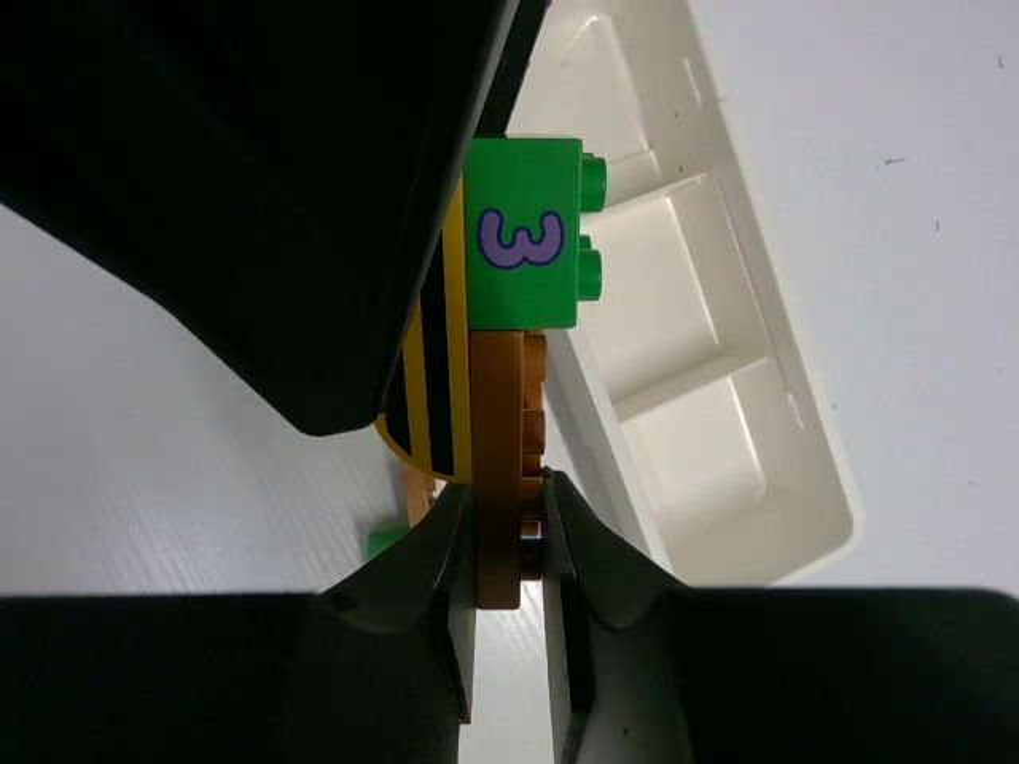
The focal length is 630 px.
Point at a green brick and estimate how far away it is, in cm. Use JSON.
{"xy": [529, 187], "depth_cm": 10.0}
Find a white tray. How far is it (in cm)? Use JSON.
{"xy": [706, 433], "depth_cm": 31.8}
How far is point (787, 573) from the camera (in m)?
0.27
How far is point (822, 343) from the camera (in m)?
0.33
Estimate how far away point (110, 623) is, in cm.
3.3
